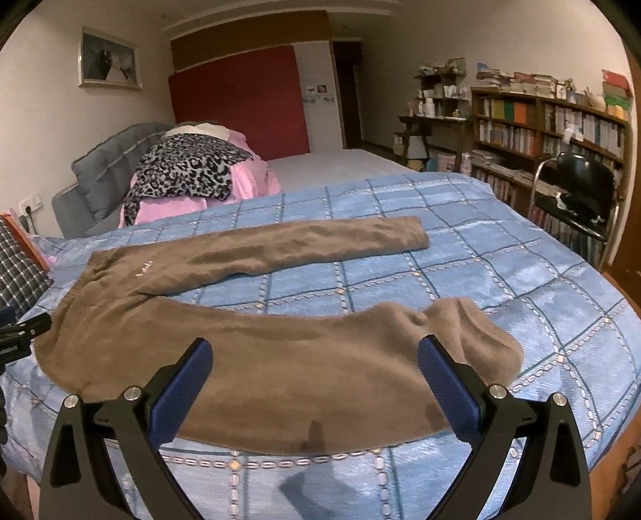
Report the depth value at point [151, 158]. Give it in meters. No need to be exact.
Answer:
1.29 meters, roughly.
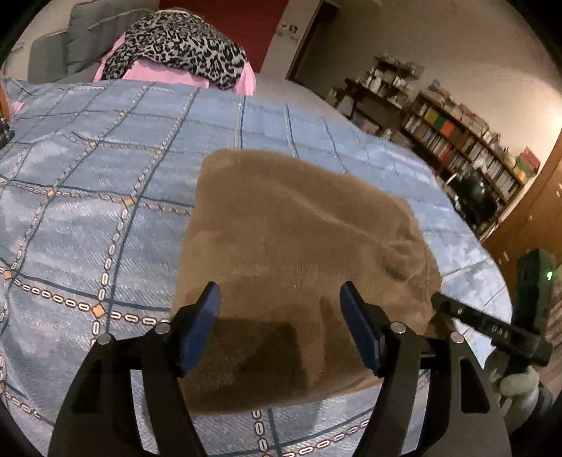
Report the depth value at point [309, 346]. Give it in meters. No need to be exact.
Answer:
0.12 meters, roughly.
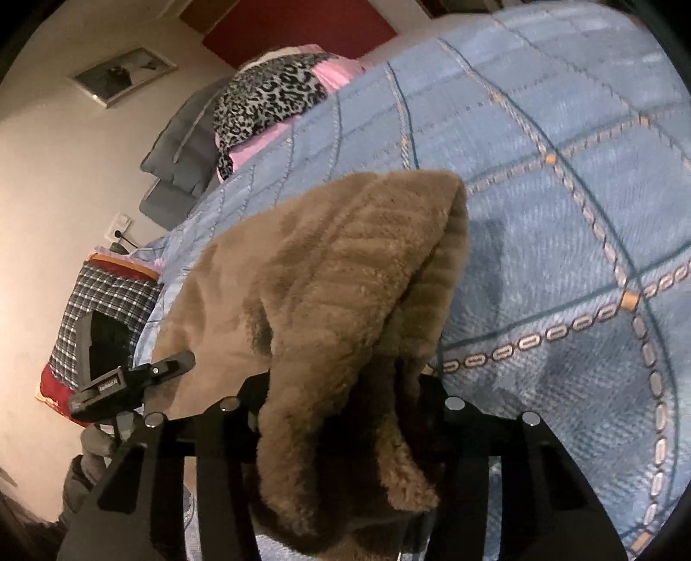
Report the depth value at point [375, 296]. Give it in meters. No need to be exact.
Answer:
0.08 meters, roughly.
